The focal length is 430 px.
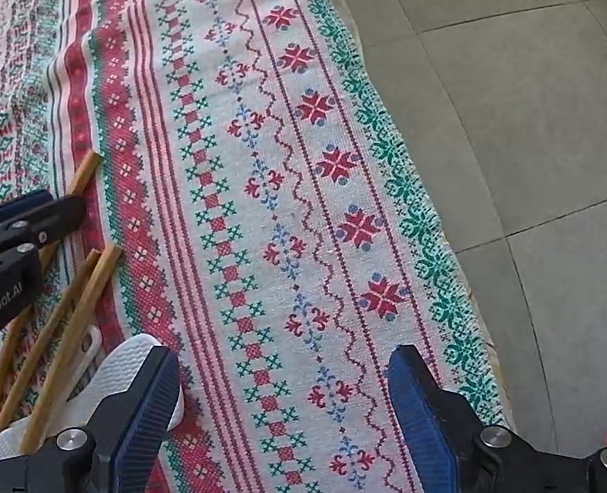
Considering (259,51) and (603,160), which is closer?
(259,51)

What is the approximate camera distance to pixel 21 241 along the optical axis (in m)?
0.15

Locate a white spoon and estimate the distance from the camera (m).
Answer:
[122,366], 0.178 m

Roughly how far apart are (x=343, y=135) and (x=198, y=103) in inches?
2.88

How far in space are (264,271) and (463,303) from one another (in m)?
0.08

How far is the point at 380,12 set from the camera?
0.54m

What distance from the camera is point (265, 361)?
168 millimetres

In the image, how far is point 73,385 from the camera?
0.603 feet

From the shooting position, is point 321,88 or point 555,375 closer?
point 321,88

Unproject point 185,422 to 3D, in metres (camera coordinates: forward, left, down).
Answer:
(0.172, 0.051, 0.078)

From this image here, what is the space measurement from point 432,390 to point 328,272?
81 millimetres

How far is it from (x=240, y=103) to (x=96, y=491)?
6.63 inches

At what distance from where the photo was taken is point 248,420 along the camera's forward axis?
16.6 cm

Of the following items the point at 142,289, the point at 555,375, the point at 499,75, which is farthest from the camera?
the point at 499,75

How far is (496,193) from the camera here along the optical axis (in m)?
0.46

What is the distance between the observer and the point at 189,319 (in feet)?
0.58

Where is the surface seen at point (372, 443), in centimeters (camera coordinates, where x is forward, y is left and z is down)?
(15.4, -2.8, 7.7)

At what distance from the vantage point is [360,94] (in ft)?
0.60
